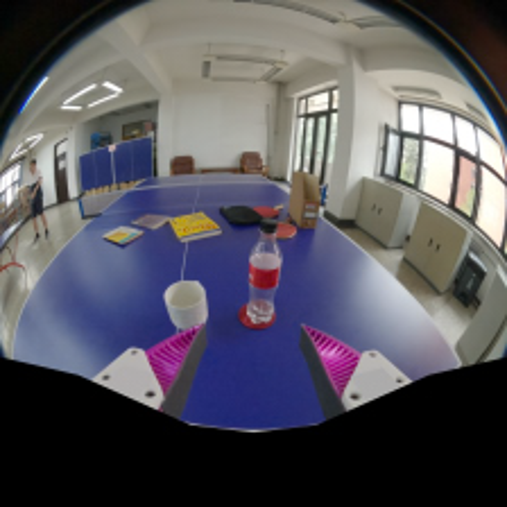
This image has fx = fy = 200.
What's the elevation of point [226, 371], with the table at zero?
Relative to the table, the height of point [226, 371] is 0.0 cm.
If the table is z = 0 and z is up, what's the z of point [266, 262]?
Point [266, 262] is 17.6 cm above the table.
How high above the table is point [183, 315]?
Relative to the table, the height of point [183, 315] is 6.8 cm.
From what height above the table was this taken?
The lens's height over the table is 37.0 cm.
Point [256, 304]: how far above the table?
Relative to the table, the height of point [256, 304] is 6.9 cm.
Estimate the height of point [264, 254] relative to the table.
Measured up from the table, point [264, 254] is at 18.9 cm.
